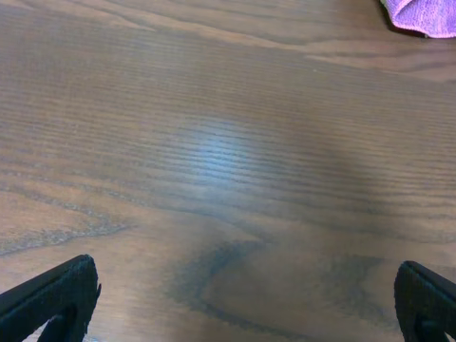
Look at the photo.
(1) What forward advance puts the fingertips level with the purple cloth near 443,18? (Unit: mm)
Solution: 287 mm
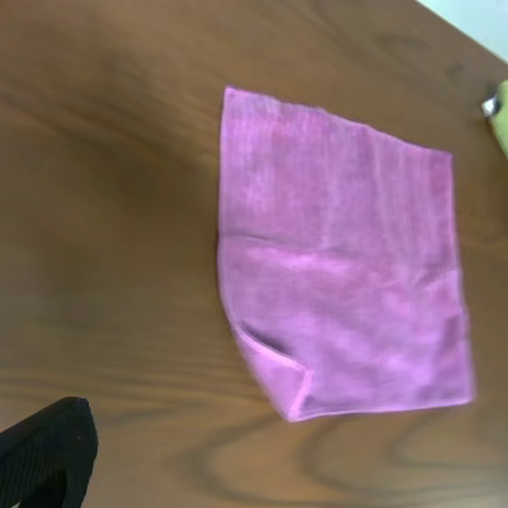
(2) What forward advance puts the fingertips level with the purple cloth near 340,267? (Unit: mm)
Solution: 312 mm
